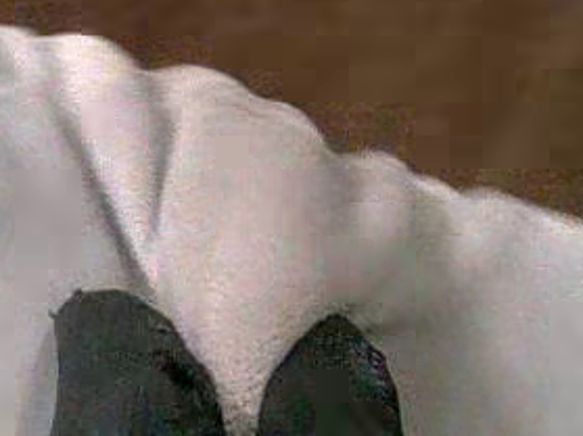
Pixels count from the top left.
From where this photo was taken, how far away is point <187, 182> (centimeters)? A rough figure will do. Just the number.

11

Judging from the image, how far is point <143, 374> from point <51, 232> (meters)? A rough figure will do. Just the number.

0.04

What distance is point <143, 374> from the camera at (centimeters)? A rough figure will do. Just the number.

7

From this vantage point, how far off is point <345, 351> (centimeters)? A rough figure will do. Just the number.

8

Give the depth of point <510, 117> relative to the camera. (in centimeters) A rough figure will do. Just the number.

35

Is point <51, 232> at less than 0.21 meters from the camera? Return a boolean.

true

